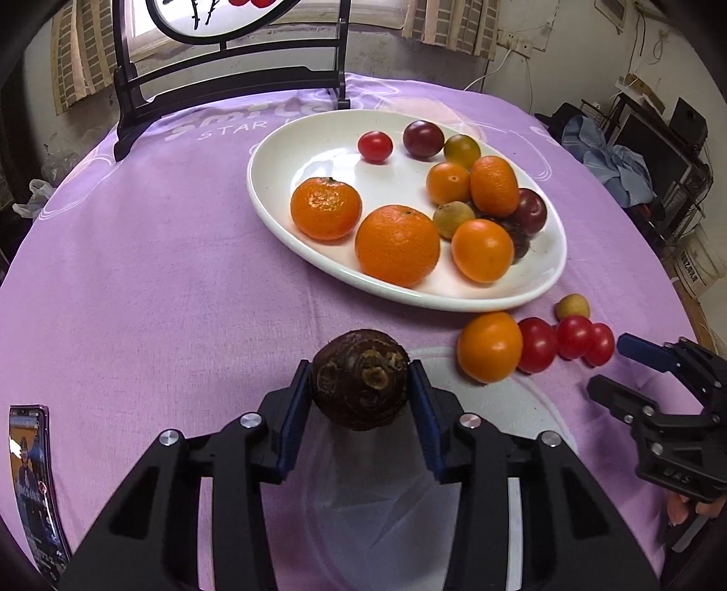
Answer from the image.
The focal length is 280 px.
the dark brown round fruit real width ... 3.8 cm.
